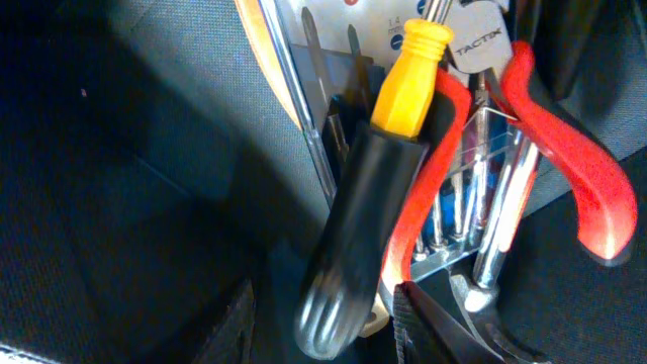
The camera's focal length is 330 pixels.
Taking min over x of the image's centre point and the handle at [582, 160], which would be picked, the centre or the object?
The centre
If a vertical line through the gripper splits the frame and I delete the piece holding the handle, is it the right or left piece that gets deleted?
Right
